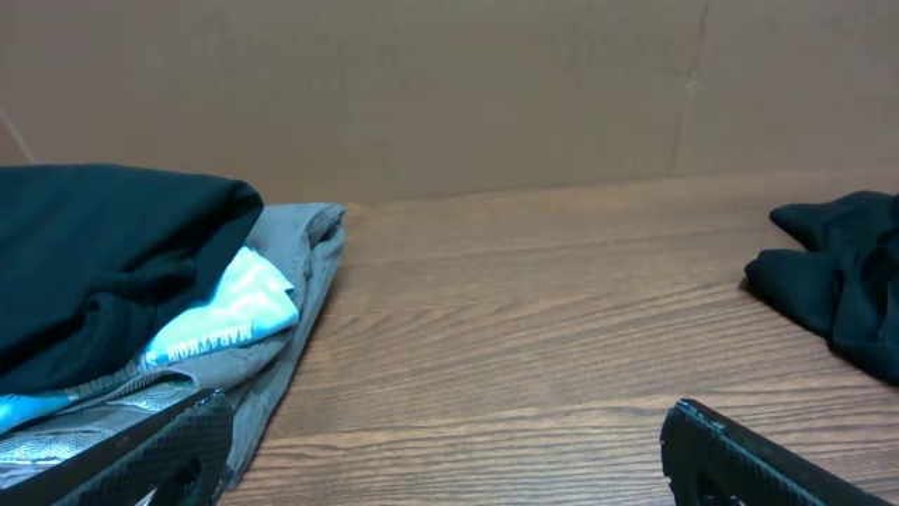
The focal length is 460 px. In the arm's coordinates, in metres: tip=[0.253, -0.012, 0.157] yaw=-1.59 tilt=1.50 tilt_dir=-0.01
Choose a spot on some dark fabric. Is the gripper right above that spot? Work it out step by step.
Dark fabric: pixel (122, 236)
Where the gripper would land: below the image
Offset right in the image ≈ -0.209 m
Offset up in the image ≈ 0.183 m
Image right, in the arm's axes = (cos(yaw), sin(yaw)) = (cos(-1.59), sin(-1.59)) = (-0.019, -1.000)
Image up, in the arm's axes = (-sin(yaw), cos(yaw)) = (1.000, -0.019)
Move = offset right · image right + offset up · image up = -0.209 · (-0.019, -1.000) + 0.183 · (1.000, -0.019) = (0.187, 0.206) m
Target = tip + move = (0.253, -0.012) + (0.187, 0.206) = (0.440, 0.194) m
Distance to move = √(0.187² + 0.206²) = 0.278 m
Lined up (within 0.02 m)? 0.278 ≥ 0.02, so no
